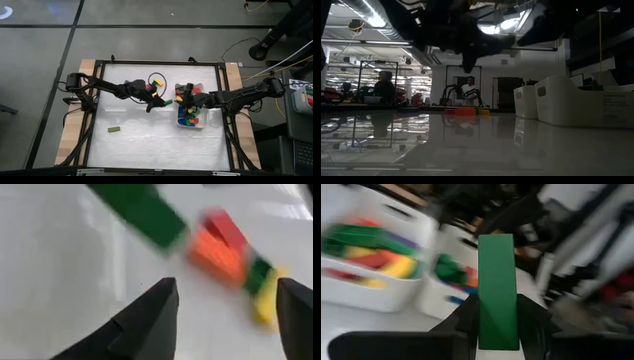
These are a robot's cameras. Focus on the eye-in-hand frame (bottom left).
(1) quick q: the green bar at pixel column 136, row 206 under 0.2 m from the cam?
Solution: Yes.
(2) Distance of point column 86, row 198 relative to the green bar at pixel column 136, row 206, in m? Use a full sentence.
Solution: The distance separating the green bar at pixel column 136, row 206 and point column 86, row 198 is roughly 0.241 m.
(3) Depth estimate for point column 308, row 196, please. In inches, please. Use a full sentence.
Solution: The camera sees point column 308, row 196 at a depth of 20.2 in.
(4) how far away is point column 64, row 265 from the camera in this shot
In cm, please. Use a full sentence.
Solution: Seen from the camera, point column 64, row 265 lies at a depth of 30.3 cm.
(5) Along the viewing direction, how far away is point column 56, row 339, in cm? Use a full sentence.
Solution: In camera coordinates, point column 56, row 339 has a depth of 27.0 cm.
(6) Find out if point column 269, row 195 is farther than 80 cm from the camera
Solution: No.
